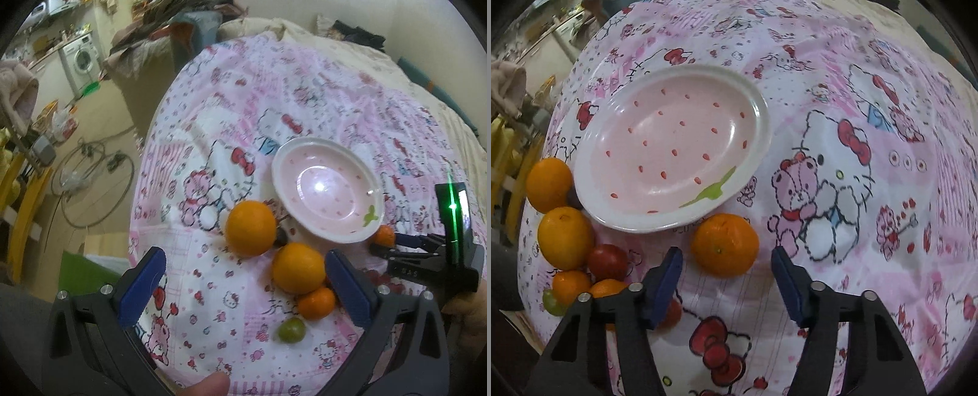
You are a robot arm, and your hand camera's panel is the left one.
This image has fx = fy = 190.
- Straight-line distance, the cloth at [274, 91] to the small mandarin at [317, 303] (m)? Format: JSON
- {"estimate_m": 0.442}
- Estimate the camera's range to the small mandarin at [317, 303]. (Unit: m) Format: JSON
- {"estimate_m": 0.161}
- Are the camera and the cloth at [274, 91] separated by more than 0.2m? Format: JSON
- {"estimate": true}
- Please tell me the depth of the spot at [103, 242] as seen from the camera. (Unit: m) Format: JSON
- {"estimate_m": 0.514}
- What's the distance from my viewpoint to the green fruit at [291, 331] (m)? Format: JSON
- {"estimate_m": 0.151}
